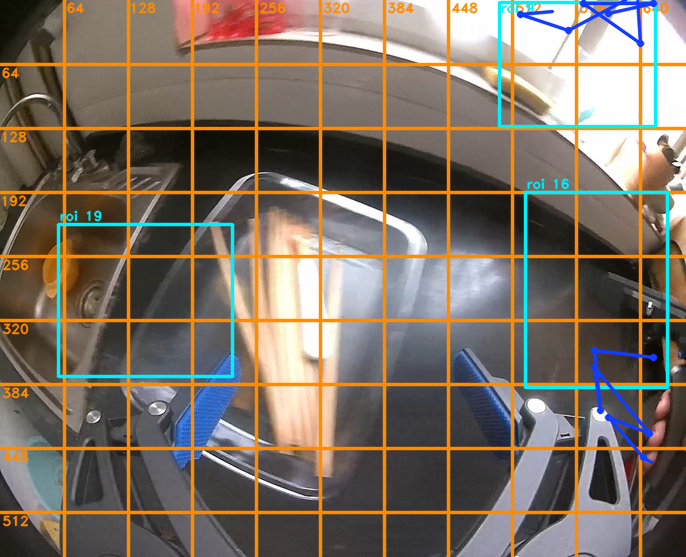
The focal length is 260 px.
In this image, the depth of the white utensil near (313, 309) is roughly 232 mm.
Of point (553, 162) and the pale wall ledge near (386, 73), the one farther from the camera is point (553, 162).
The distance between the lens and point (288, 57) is 226 mm.
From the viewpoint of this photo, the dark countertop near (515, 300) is 301 mm away.
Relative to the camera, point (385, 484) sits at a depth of 192 mm.
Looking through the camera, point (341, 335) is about 249 mm away.
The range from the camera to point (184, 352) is 215 mm.
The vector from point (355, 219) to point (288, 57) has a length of 221 mm.
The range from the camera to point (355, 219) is 271 mm.
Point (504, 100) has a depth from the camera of 228 mm.
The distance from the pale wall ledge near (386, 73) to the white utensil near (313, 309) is 281 mm.
